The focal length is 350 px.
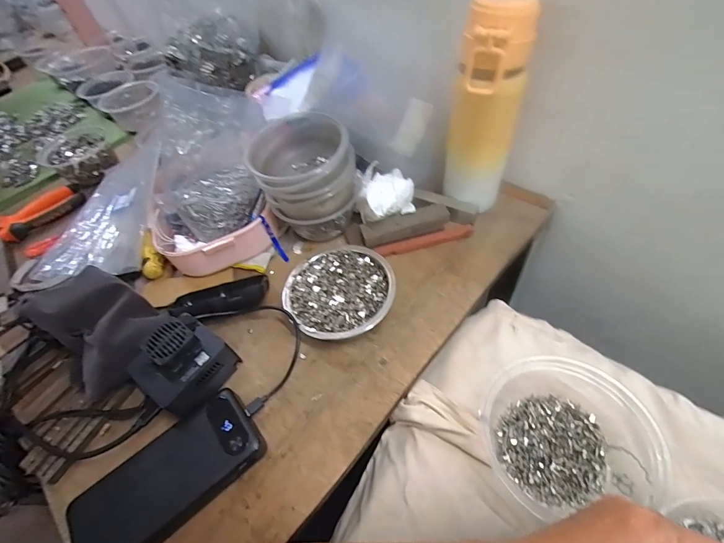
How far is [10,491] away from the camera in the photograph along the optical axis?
0.36m

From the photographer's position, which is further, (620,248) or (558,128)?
(620,248)

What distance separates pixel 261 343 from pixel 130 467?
0.509 feet

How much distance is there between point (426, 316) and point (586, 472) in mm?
195

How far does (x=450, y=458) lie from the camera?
33.3 centimetres

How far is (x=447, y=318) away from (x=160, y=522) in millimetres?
313

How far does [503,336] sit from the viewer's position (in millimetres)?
403

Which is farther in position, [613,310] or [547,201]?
[613,310]

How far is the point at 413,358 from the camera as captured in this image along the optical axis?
0.36 m

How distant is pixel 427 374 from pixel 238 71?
0.57m

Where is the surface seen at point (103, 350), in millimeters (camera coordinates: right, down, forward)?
(-252, 77, 345)

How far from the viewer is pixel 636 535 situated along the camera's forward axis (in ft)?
0.59

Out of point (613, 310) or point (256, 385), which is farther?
point (613, 310)

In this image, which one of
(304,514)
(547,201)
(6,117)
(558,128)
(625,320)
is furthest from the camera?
(6,117)

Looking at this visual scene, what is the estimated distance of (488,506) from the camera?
302mm

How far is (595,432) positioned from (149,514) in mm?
389

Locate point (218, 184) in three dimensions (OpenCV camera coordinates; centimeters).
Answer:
(-17.8, -10.8, 44.0)

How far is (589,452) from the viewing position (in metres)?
0.32

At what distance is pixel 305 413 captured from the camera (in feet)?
1.12

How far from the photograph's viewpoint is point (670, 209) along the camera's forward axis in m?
0.41

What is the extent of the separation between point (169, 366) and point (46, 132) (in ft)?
2.47

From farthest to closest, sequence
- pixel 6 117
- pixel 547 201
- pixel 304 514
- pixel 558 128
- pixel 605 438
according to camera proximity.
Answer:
pixel 6 117 → pixel 547 201 → pixel 558 128 → pixel 605 438 → pixel 304 514

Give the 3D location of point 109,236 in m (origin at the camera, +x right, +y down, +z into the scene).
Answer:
(-0.351, -0.049, 0.492)
